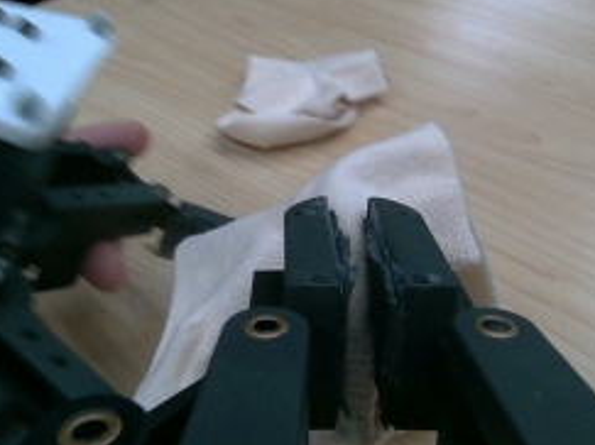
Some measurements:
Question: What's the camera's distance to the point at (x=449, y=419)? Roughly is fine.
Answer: 0.07 meters from the camera.

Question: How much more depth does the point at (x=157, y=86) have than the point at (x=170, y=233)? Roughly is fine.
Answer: 0.16 meters behind.

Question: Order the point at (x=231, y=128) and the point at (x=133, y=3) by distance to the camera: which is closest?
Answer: I'd say the point at (x=231, y=128).

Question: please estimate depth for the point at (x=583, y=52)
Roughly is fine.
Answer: 0.37 meters or so.

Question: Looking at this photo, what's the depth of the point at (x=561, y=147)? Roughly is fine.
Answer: I'd estimate 0.30 meters.

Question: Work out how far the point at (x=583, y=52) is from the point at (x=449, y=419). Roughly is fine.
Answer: Best guess: 0.38 meters.

